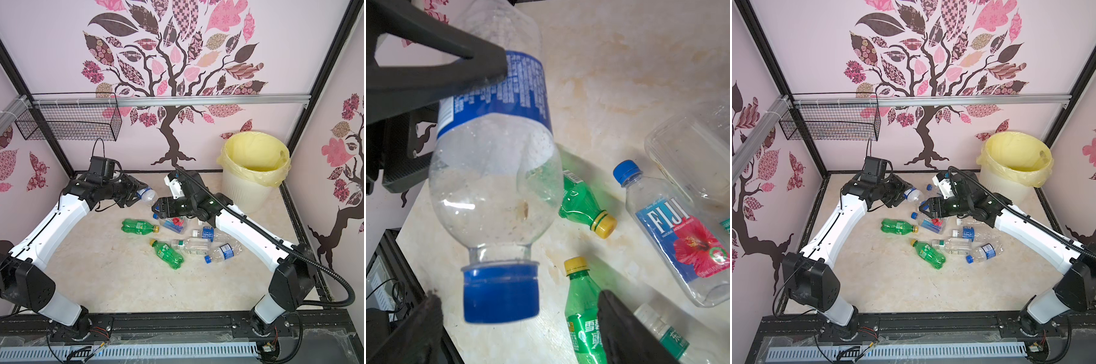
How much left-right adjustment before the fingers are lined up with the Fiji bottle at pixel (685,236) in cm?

17.5 to the right

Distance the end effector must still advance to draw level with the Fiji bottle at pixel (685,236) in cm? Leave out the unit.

11.3

